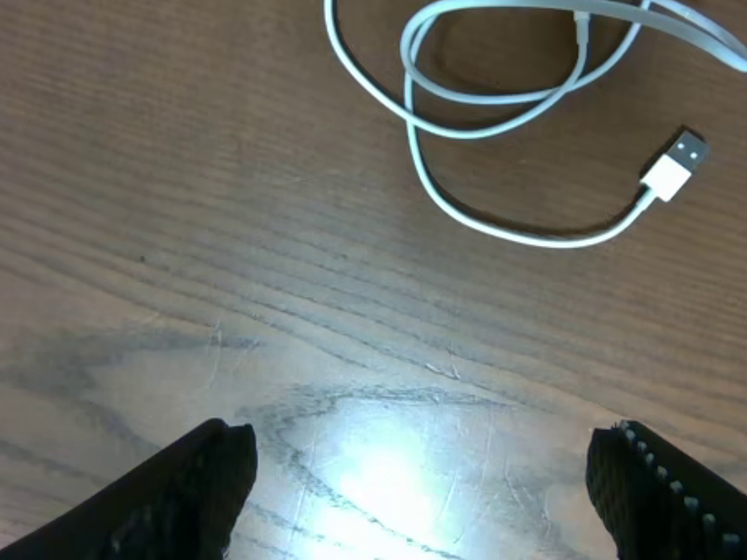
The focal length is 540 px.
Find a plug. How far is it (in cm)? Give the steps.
Pixel: (675, 166)
Edge pixels: (653, 190), (699, 139)
Span in pixels = √((699 − 653)² + (190 − 139)²) = 69 px
True span ≈ 2.7 cm
Depth = focal length × true span ÷ span in pixels = 540 × 2.7 ÷ 69 = 21.1 cm
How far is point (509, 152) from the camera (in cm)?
21.2
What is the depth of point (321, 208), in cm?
21.4
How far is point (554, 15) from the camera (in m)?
0.20
